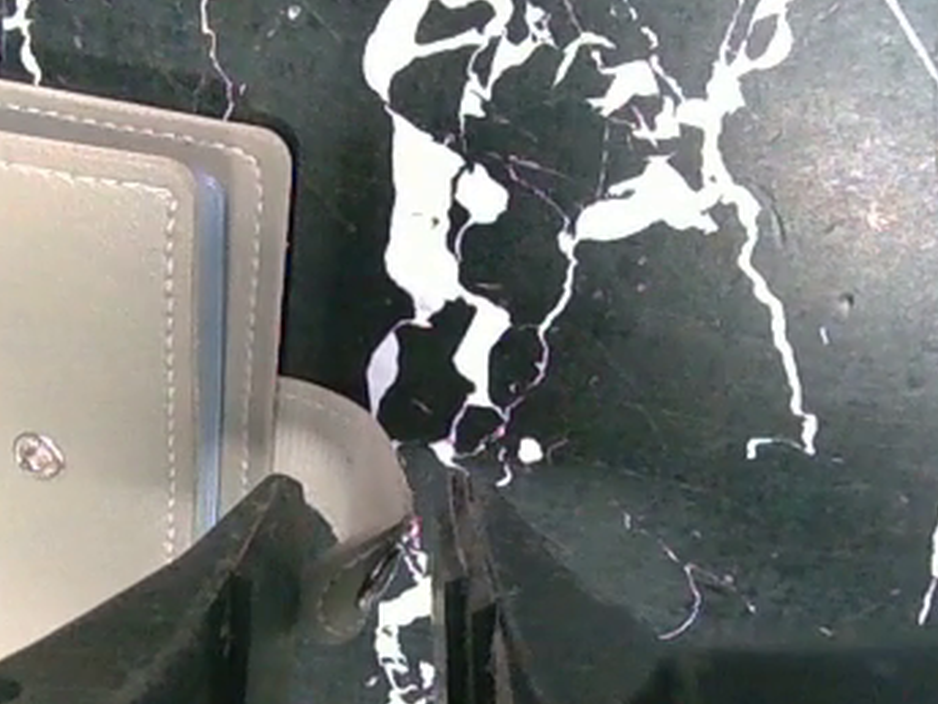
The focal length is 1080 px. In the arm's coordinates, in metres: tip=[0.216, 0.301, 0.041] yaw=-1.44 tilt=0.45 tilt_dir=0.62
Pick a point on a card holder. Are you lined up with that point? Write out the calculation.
Card holder: at (31, 274)
Where the gripper would land: (406, 401)
Offset right in the picture ≈ -0.050 m
Offset up in the picture ≈ 0.025 m
Picture right, in the arm's axes = (cos(yaw), sin(yaw)) = (cos(-1.44), sin(-1.44)) = (0.130, -0.991)
Picture up, in the arm's axes = (-sin(yaw), cos(yaw)) = (0.991, 0.130)
Move = offset right × picture right + offset up × picture up = -0.050 × (0.130, -0.991) + 0.025 × (0.991, 0.130) = (0.018, 0.053) m
New position = tip + move = (0.216, 0.301) + (0.018, 0.053) = (0.234, 0.354) m
Length of the move = √(0.018² + 0.053²) = 0.056 m
Lined up (within 0.02 m)? 0.056 ≥ 0.02, so no
